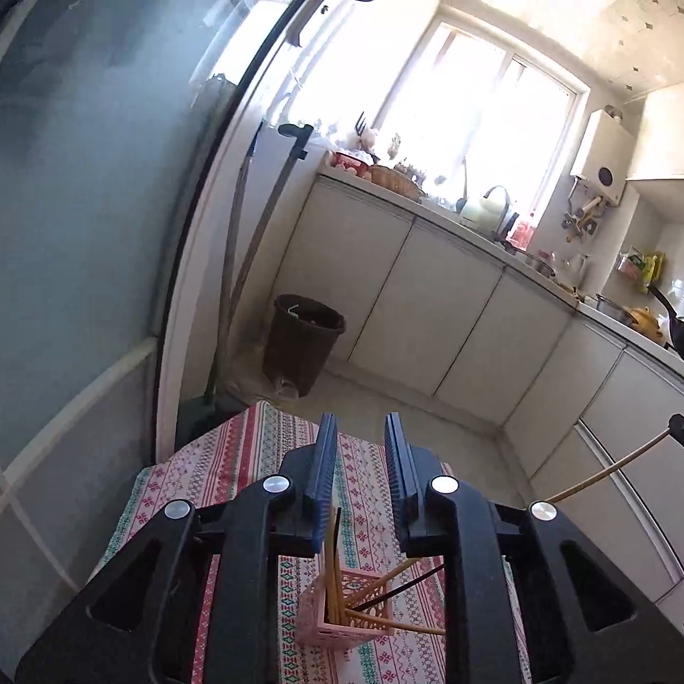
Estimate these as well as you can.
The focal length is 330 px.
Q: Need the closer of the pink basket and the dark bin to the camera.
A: The pink basket
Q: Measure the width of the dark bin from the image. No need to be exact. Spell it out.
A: Twenty-one centimetres
